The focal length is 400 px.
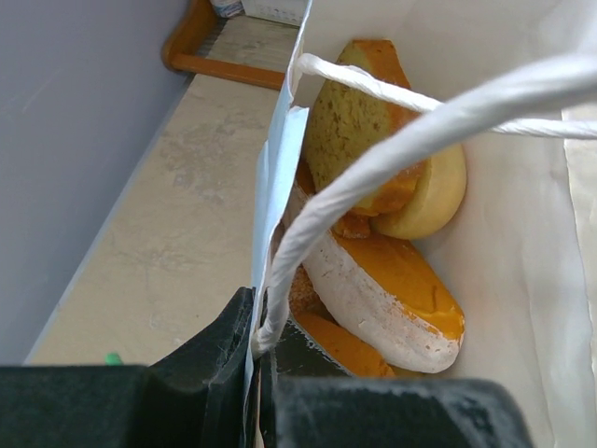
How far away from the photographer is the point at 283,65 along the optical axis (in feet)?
1.653

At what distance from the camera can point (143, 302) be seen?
401 millimetres

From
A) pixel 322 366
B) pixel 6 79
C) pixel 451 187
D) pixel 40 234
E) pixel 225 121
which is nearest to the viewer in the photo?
pixel 322 366

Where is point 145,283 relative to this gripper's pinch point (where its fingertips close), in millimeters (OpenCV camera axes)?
(-147, 36, 262)

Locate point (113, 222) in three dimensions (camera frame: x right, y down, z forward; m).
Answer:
(-0.211, -0.001, 0.447)

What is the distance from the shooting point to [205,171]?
45.6cm

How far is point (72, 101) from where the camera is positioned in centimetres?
41.6

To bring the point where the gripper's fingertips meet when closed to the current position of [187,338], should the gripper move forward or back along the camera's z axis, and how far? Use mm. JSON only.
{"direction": "forward", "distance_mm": 231}

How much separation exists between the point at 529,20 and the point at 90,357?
1.407 feet

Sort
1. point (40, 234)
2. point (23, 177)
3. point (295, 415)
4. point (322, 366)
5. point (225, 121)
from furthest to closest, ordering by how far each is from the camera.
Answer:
point (225, 121) > point (40, 234) > point (23, 177) > point (322, 366) > point (295, 415)

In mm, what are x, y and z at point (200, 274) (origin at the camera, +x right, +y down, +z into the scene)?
(-100, 52, 403)

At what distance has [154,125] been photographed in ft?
1.708

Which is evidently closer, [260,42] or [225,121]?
[225,121]

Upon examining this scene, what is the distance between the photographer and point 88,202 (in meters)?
0.463

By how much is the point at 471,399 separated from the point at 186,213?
1.401 feet

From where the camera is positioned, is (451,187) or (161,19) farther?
(161,19)

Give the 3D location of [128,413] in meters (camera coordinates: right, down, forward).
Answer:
(-0.014, 0.016, 0.032)

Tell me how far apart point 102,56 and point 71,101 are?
0.065m

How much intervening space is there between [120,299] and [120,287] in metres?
0.012

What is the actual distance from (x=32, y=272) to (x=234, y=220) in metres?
0.227

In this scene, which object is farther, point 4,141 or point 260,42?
point 260,42

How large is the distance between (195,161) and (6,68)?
0.195 metres

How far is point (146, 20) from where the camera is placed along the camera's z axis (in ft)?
1.597

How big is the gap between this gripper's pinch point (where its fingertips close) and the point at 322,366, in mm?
71

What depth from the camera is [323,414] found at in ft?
0.103

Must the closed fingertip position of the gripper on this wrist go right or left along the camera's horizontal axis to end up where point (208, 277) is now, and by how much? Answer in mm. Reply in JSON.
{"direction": "left", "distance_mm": 78}

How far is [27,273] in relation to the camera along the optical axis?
413 mm
